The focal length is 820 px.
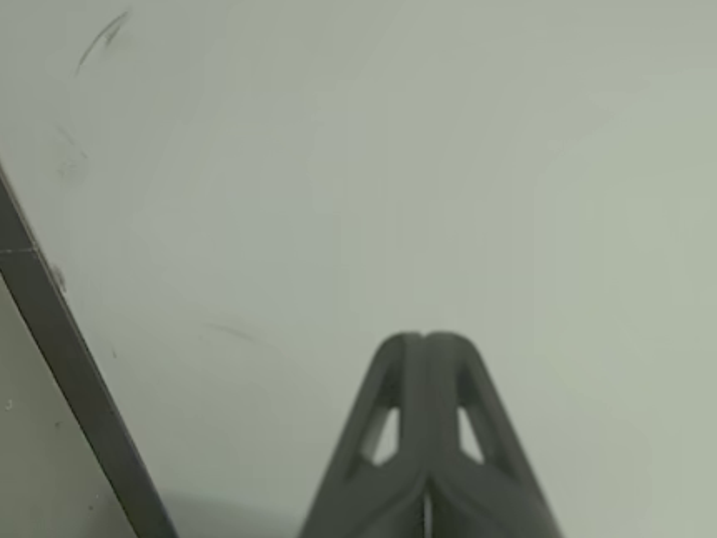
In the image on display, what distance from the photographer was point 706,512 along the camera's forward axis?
0.735 meters

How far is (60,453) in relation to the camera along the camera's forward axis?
787 millimetres

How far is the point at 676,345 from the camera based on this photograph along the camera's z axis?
652mm

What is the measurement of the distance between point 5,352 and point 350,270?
12.07 inches

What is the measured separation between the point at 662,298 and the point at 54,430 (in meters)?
0.553

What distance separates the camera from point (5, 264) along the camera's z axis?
72.0 centimetres

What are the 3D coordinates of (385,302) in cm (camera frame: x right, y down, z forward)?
(2.4, 2.8, 68.1)

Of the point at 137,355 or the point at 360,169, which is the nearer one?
the point at 360,169

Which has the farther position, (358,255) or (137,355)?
(137,355)

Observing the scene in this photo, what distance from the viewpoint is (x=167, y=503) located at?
87.3 centimetres

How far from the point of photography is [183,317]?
72.9cm

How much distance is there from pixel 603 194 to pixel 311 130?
0.717 ft

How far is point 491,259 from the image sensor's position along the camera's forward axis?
63.7 cm

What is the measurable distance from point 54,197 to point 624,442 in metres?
0.527

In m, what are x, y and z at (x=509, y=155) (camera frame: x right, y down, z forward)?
(0.111, -0.081, 0.584)

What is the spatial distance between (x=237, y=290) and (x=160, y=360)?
121 mm

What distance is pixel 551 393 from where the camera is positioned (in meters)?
0.707

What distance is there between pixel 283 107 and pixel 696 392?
41.3 centimetres

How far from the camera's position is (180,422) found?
2.652 ft

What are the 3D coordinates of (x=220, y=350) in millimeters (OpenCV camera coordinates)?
(-120, 73, 746)
